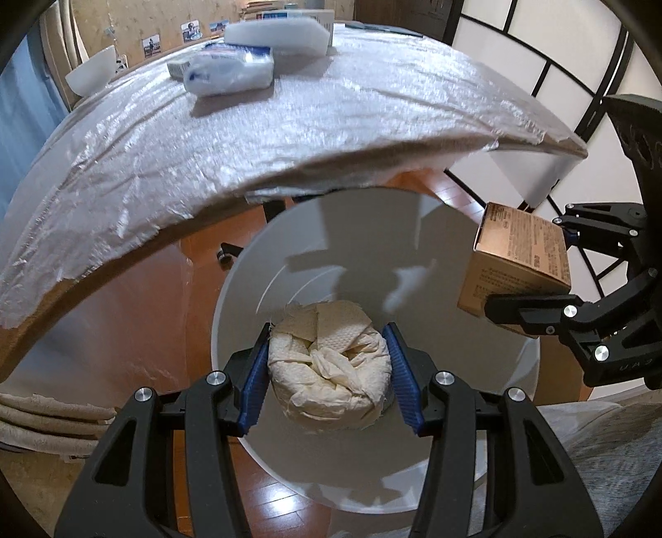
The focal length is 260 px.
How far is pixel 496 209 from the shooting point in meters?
0.126

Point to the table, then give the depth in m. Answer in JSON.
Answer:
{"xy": [289, 145], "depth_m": 0.097}

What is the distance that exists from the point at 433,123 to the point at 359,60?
11.8cm

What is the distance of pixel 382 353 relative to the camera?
10.4 cm

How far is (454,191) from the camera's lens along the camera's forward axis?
1.132 metres

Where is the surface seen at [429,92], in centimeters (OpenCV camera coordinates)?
(7.3, -12.8, 13.9)

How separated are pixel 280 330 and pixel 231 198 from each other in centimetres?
5.9

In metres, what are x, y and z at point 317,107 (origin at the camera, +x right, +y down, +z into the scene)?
(-0.006, -0.085, 0.114)

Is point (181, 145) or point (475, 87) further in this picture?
point (475, 87)

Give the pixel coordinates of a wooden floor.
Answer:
(265,505)

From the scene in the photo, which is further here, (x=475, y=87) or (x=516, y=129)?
(x=475, y=87)

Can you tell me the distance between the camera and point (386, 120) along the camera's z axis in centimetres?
11.2

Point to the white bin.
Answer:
[386, 462]

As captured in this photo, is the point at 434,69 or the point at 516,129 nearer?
the point at 516,129

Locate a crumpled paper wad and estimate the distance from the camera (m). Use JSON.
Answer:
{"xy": [328, 373], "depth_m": 0.091}

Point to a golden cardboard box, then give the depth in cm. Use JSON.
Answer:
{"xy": [516, 248], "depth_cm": 10.1}

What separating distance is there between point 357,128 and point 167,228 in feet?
0.303

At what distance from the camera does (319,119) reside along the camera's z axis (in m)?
0.108

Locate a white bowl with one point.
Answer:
(93, 70)

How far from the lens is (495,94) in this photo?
17.0cm

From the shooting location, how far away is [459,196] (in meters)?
1.118

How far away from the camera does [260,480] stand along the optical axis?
561 millimetres

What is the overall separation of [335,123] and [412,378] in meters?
0.115
